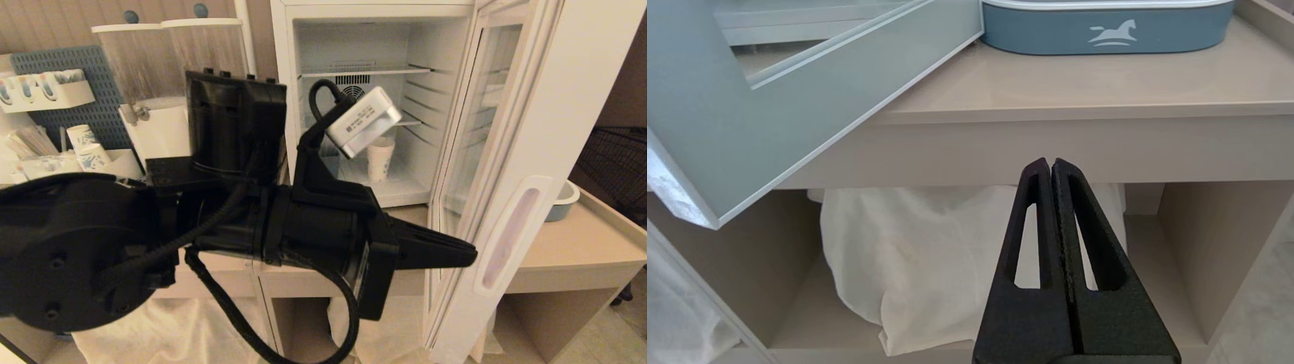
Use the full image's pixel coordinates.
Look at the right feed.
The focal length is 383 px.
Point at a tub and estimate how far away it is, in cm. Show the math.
Pixel: (1107, 17)
Endpoints: (983, 16), (1233, 16)
Size in pixels = 1233 - 983 = 250 px
Real size ~ 30.4 cm
Depth = focal length * real size / size in pixels = 383 * 30.4 / 250 = 46.6 cm
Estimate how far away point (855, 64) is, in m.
0.292
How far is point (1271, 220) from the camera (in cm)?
49.8
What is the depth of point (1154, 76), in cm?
41.4
